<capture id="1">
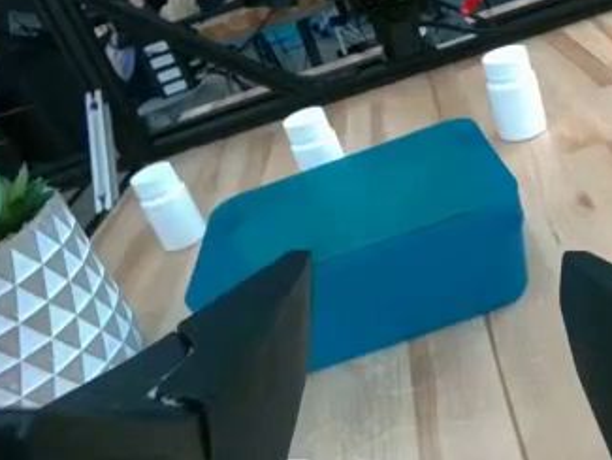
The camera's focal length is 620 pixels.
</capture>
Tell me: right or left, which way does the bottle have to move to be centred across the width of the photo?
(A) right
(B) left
A

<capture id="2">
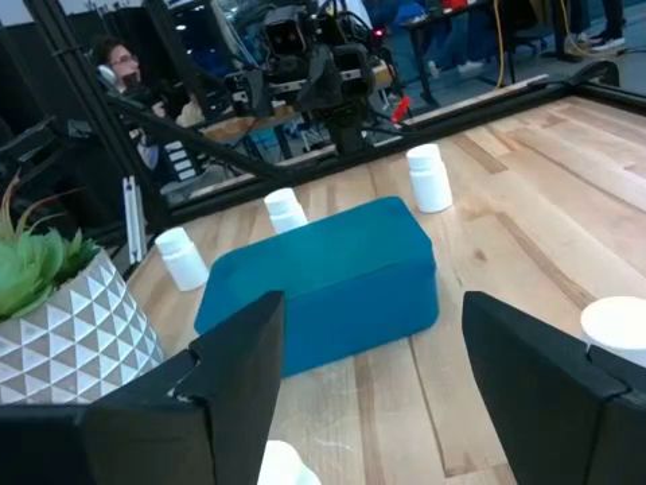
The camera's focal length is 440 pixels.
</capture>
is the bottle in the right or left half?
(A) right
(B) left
B

